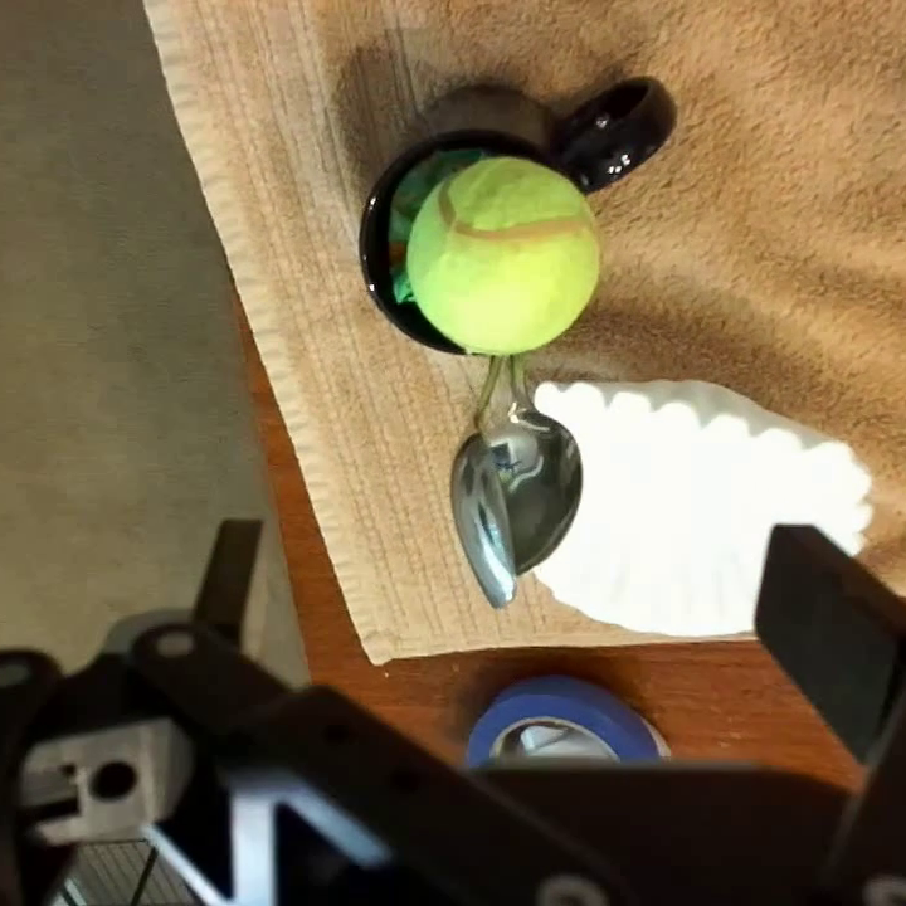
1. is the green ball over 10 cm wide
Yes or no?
no
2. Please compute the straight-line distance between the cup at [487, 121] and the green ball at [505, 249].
6.8 cm
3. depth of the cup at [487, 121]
32.1 cm
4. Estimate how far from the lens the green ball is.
28.0 cm
